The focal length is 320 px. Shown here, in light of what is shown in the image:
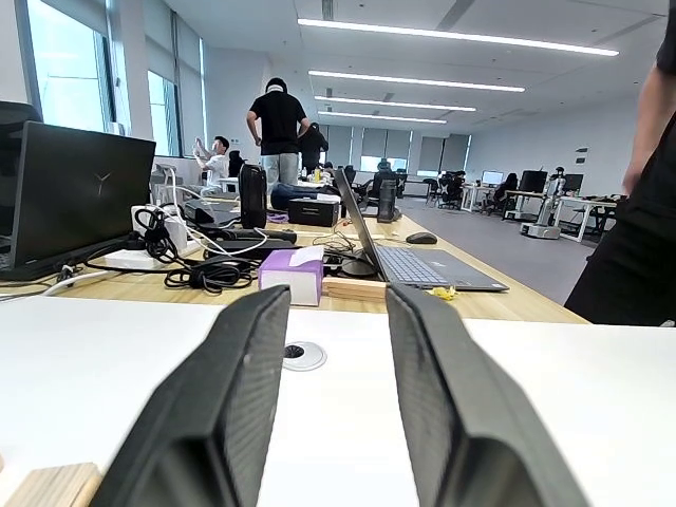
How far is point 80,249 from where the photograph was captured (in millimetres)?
639

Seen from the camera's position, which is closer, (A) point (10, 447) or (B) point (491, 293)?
(A) point (10, 447)

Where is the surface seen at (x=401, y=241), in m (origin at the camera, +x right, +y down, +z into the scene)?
(0.214, -0.106, 1.066)

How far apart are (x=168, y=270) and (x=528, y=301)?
662 millimetres

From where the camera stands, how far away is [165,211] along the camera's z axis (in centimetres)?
66.1

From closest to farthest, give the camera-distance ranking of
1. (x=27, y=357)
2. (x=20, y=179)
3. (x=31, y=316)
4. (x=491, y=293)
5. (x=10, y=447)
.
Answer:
(x=10, y=447) → (x=27, y=357) → (x=31, y=316) → (x=20, y=179) → (x=491, y=293)

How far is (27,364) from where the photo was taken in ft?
1.031

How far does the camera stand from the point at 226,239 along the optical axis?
85.5 cm

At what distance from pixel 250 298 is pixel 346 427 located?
0.230 m

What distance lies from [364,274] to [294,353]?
13.83 inches

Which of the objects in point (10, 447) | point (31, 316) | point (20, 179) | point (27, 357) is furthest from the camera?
point (20, 179)

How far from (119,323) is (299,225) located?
88.3cm

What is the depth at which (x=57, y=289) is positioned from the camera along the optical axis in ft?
1.620

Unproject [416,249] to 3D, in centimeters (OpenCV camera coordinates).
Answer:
(22.5, -6.6, 90.9)

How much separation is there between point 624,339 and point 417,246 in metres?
0.601

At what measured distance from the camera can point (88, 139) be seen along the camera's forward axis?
0.578 meters

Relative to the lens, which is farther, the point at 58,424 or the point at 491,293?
the point at 491,293

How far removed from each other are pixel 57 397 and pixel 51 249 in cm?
42.9

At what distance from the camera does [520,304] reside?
1.910 feet

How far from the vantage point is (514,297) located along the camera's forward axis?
2.031 feet

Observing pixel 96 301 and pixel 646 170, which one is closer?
pixel 96 301

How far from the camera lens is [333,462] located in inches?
9.48

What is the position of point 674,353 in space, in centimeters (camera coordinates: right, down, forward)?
(46.0, 11.0, 43.0)
